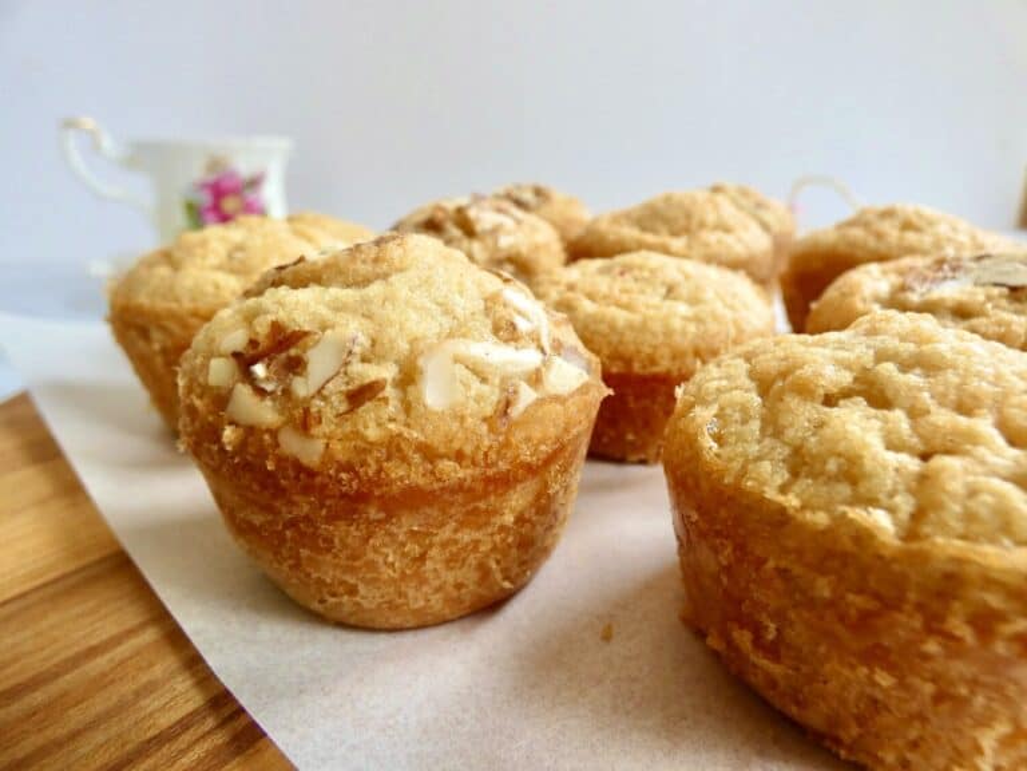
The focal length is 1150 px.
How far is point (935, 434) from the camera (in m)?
0.22
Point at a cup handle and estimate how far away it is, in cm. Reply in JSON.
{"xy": [104, 151], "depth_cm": 42.7}
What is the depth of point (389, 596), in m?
0.25
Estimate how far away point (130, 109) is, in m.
0.52
